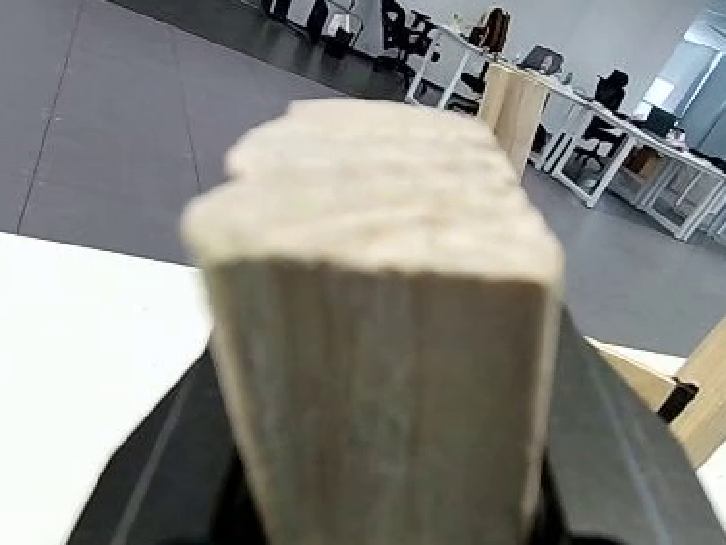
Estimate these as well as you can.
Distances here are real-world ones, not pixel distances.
Distance from the spot at (313,329) to the spot at (684,375)? Reply in plain English.

It comes to 28.7 cm.

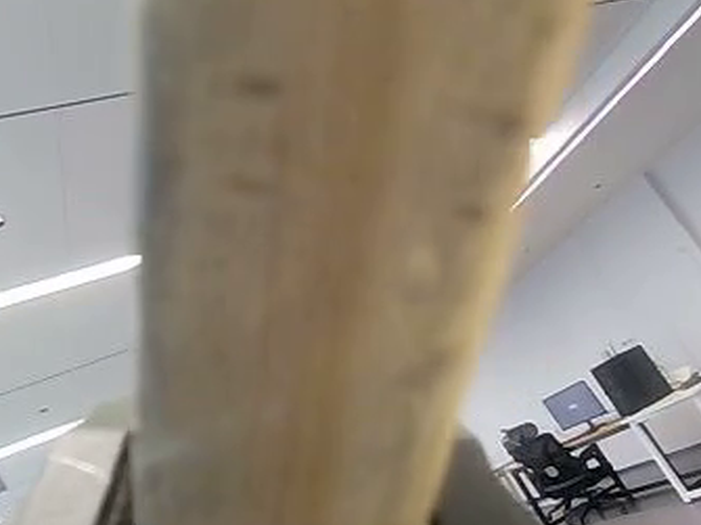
Distance from the spot at (289,95) to the spot at (233,519)? Reply in plain English.

It comes to 3.8 cm.

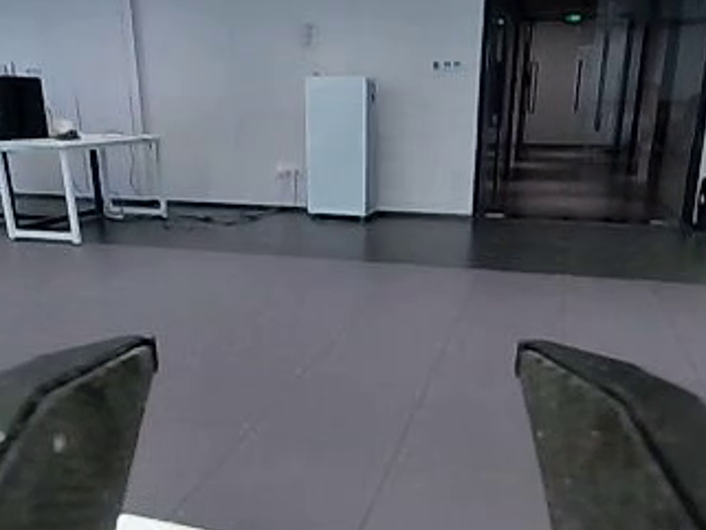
Distance from the spot at (67,421) to the spot at (537,427)? Reply in plain English.

It comes to 6.1 cm.

